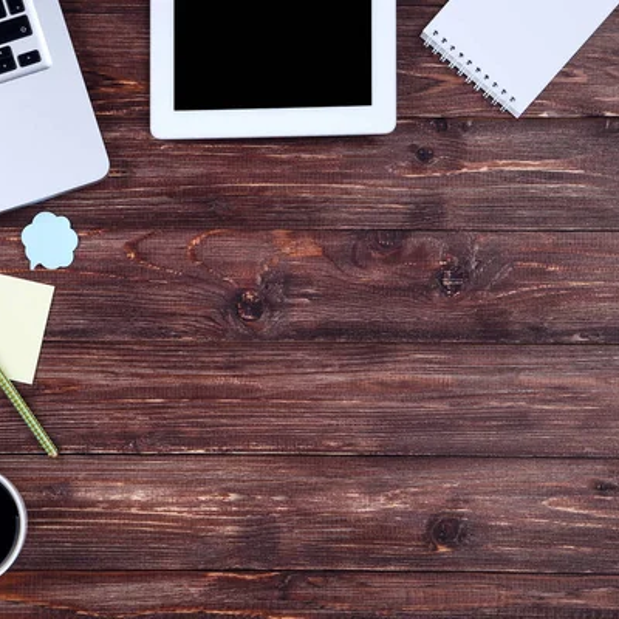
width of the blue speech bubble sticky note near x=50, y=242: 4.1 centimetres
